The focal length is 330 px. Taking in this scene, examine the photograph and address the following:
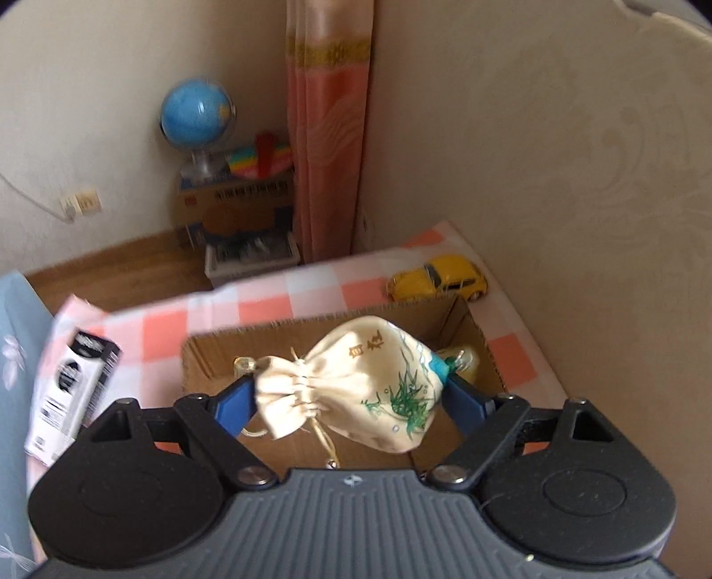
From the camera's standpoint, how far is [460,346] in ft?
0.91

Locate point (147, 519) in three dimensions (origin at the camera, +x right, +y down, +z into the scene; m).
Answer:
(-0.036, 0.039, 0.040)

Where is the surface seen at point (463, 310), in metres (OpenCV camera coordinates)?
(0.093, 0.009, 0.268)

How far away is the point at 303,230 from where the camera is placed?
2.809 feet

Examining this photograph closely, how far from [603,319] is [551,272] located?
0.08m

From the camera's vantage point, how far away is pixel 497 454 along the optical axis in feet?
0.22

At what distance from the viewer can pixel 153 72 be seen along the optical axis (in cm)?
66.3

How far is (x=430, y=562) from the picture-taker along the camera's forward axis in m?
0.04

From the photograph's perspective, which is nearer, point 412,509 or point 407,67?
point 412,509

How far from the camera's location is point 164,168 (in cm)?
91.1

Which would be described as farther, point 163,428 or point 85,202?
point 85,202

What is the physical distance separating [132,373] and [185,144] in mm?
706

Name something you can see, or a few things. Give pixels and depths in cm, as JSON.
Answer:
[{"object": "open box", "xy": [209, 356], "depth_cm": 24.9}]

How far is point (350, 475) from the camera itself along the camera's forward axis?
61 millimetres

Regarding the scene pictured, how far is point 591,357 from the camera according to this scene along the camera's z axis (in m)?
0.26

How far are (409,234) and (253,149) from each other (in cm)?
61.2

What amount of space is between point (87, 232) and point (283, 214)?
2.610 ft

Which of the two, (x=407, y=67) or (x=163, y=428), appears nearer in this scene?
(x=163, y=428)
